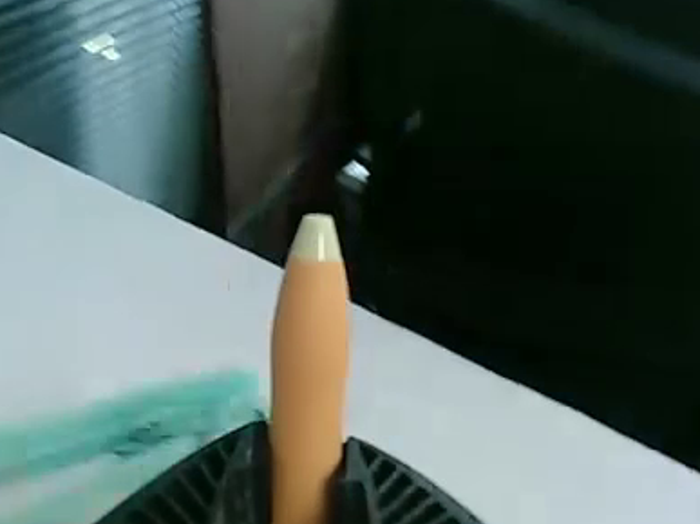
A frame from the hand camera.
- distance between the dark chair near (606, 158) and pixel (445, 365) (millimetres): 211
- true distance pixel (632, 89) to the orange pen near (308, 376) (millimetres): 499
- Euclidean distance pixel (378, 438) to pixel (635, 181) (millimetres): 294
- the dark chair near (606, 158) depth (from camera) (millimetres): 611
